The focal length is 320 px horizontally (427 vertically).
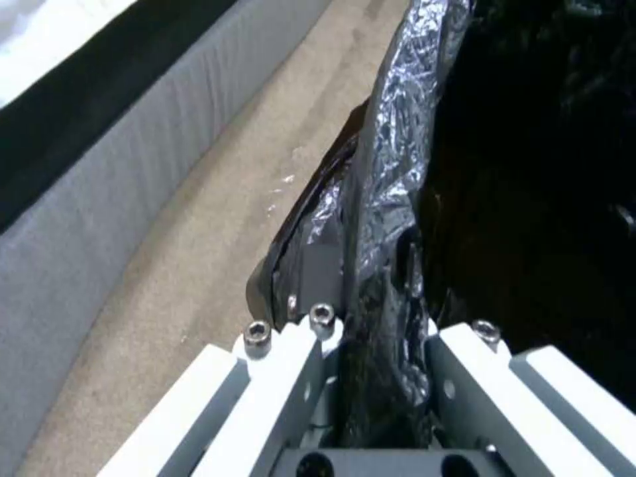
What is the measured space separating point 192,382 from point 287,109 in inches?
30.89

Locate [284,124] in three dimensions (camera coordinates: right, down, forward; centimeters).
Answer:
(-8.3, -20.4, 78.1)

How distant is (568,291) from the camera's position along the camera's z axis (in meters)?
0.217

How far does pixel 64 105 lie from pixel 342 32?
2.863ft

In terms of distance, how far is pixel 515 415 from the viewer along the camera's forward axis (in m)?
0.063

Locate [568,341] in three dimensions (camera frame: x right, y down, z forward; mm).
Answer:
(163, 51, 211)

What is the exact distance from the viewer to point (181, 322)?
20.22 inches

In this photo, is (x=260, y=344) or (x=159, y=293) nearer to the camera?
(x=260, y=344)

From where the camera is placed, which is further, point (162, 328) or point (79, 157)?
point (162, 328)

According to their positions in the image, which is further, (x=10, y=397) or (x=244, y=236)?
(x=244, y=236)

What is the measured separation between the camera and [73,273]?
0.396 metres

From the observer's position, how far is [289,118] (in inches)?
31.29

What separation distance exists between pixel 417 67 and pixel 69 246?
0.438 m

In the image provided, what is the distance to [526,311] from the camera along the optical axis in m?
0.221

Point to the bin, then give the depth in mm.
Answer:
(530, 165), 215 mm

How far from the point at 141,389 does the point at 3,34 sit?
0.345m

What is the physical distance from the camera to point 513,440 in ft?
0.201

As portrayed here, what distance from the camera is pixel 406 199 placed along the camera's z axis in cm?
9.6
